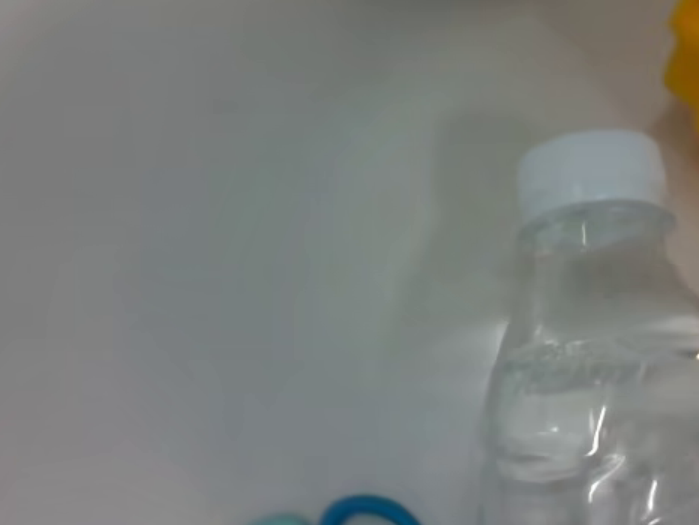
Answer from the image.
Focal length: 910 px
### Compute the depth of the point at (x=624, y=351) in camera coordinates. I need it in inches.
7.5 inches

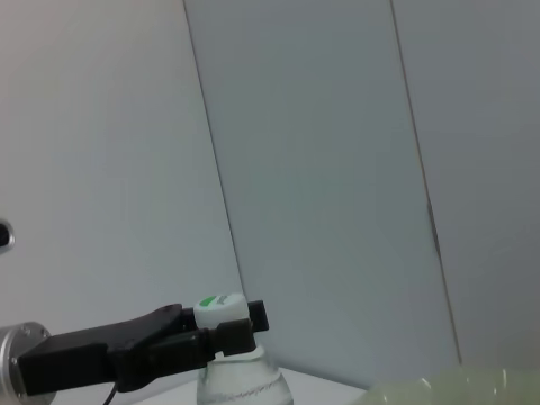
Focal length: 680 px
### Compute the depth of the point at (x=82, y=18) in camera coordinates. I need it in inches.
33.3 inches

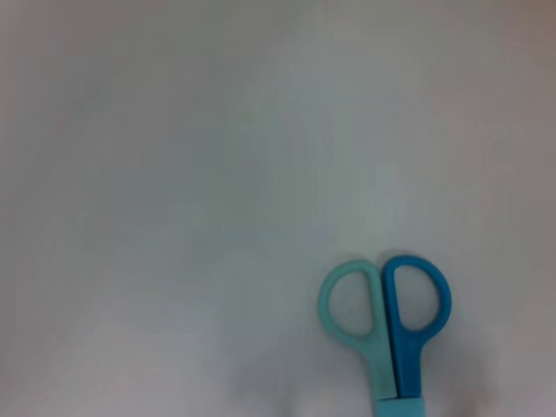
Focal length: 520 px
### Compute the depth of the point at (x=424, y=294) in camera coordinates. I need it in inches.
8.5 inches

